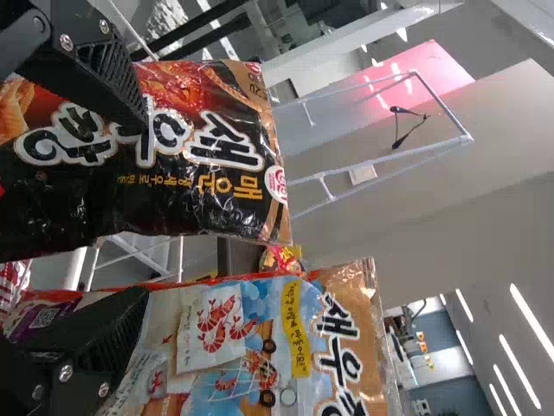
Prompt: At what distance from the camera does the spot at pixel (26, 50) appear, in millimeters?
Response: 92 mm

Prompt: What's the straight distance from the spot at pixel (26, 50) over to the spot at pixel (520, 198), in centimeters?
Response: 154.2 cm

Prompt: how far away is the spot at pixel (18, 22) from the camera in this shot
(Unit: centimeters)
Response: 8.8 cm

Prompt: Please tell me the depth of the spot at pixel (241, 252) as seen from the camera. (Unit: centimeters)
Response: 102.7 cm

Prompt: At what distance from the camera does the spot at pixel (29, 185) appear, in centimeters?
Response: 17.6 cm

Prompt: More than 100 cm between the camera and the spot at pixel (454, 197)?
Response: Yes

